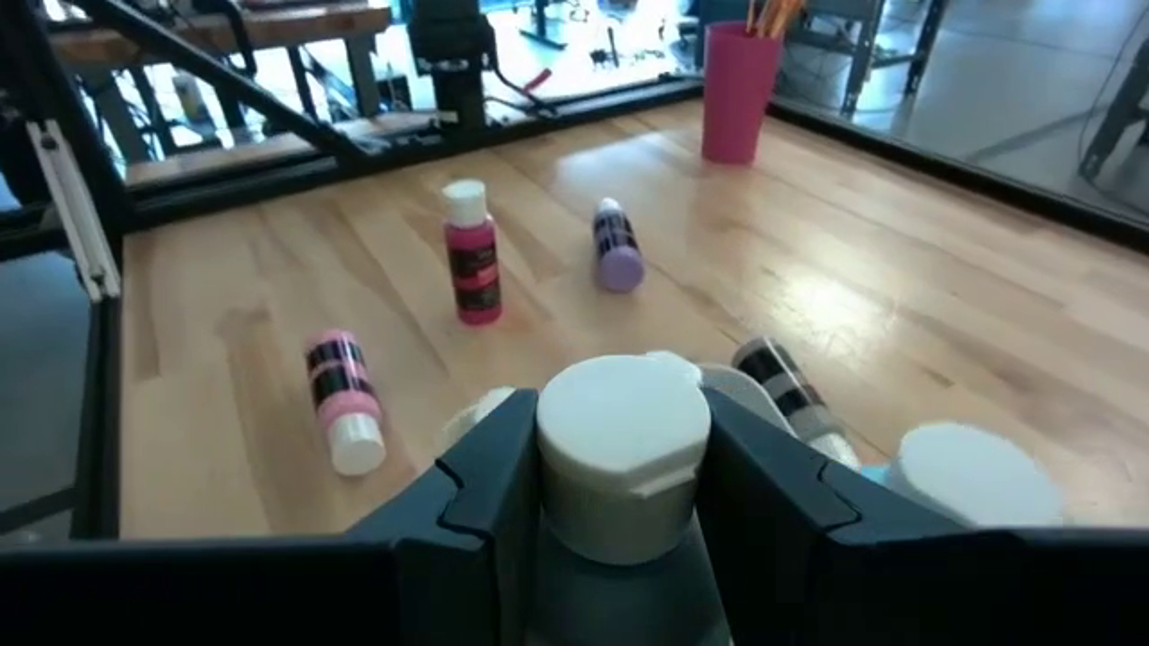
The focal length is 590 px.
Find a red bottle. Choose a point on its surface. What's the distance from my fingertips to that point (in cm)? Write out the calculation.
Where the fingertips would meet: at (628, 417), depth ≈ 10.9 cm
Red bottle: at (469, 226), depth ≈ 37.5 cm
Ahead = object depth - fingertip depth = 37.5 - 10.9 = 26.6 cm
Right of the fingertips ≈ -7.6 cm
Down from the fingertips ≈ -7.7 cm
Distance = √(ahead² + right² + down²) = √(26.6² + (-7.6)² + (-7.7)²) = 28.7 cm
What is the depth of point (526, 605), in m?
0.09
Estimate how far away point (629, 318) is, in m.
0.42
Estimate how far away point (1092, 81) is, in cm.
340.8
